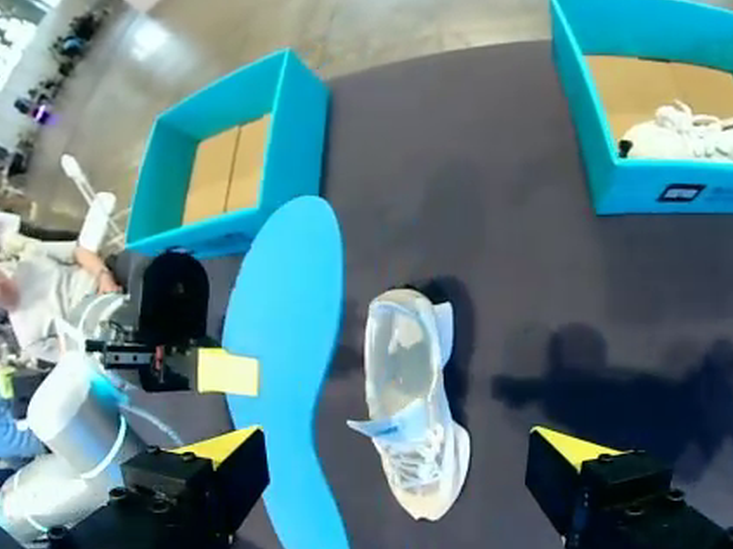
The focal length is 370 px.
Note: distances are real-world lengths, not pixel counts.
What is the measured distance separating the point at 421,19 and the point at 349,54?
437 millimetres

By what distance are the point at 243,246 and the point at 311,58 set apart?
1.75 meters

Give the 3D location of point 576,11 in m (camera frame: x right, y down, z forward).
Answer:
(0.286, -0.391, 0.358)

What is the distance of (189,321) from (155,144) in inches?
22.69

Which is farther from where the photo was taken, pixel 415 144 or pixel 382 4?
pixel 382 4

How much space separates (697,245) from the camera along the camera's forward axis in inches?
13.05

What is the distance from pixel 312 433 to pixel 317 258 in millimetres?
97

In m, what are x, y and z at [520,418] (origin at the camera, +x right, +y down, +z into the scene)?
(0.188, 0.176, 0.394)

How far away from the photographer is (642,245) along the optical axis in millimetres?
369

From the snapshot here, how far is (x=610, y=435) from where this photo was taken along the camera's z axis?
0.34 m

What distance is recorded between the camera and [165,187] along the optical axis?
684 mm

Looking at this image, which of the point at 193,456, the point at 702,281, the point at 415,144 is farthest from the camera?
the point at 415,144

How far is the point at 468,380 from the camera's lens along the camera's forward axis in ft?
1.42

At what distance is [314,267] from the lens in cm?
20.1

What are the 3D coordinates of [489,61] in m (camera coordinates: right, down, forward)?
(0.195, -0.361, 0.509)

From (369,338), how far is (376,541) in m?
0.32

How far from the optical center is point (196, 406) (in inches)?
24.63

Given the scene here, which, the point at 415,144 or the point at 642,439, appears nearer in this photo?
the point at 642,439

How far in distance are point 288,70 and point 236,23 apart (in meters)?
2.79

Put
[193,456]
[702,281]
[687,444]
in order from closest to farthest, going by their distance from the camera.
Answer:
1. [193,456]
2. [687,444]
3. [702,281]

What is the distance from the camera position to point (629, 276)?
1.213ft

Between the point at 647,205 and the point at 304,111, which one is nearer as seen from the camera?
the point at 647,205

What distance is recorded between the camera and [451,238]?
1.573 feet
